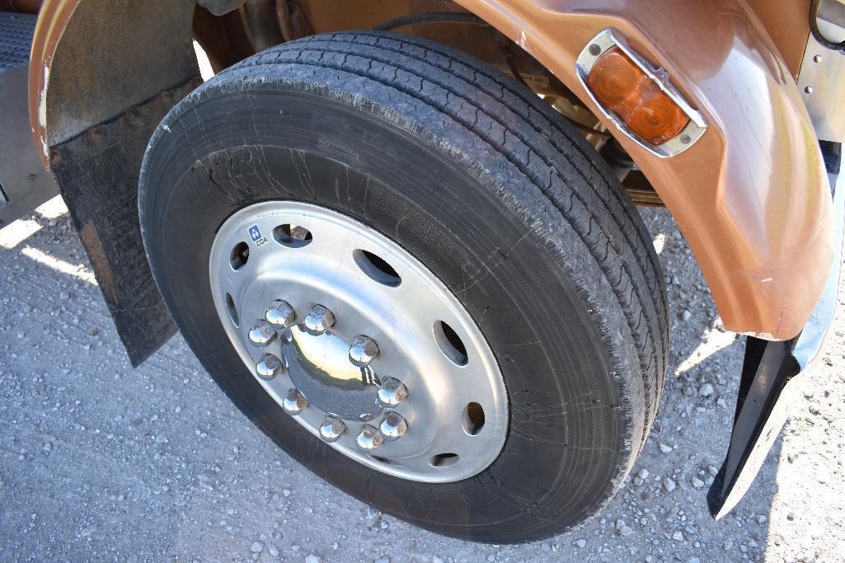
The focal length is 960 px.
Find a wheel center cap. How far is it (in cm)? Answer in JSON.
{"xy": [330, 374], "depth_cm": 169.4}
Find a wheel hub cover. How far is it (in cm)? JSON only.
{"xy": [359, 340], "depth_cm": 159.3}
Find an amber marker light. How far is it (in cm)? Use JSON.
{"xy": [636, 98], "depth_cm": 125.2}
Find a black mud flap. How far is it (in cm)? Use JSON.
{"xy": [115, 217], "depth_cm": 189.8}
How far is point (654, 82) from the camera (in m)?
1.239
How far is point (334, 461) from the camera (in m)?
1.933
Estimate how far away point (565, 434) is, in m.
1.517
